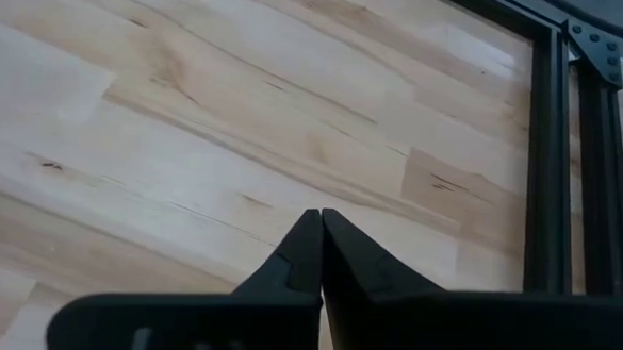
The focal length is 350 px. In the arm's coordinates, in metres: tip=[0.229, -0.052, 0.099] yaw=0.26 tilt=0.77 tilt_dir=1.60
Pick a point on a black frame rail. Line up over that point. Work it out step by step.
Black frame rail: pixel (538, 154)
Where the gripper would land: (263, 262)
Gap right in the picture ≈ 0.232 m
Gap up in the picture ≈ 0.093 m
Picture right, in the arm's axes = (cos(yaw), sin(yaw)) = (cos(0.26), sin(0.26)) = (0.966, 0.257)
Picture up, in the arm's axes = (-sin(yaw), cos(yaw)) = (-0.257, 0.966)
Move = gap right × picture right + gap up × picture up = 0.232 × (0.966, 0.257) + 0.093 × (-0.257, 0.966) = (0.200, 0.149) m
New position = tip + move = (0.229, -0.052) + (0.200, 0.149) = (0.429, 0.097) m
Length of the move = √(0.200² + 0.149²) = 0.249 m
Lined up already (within 0.02 m)? 0.249 ≥ 0.02, so no
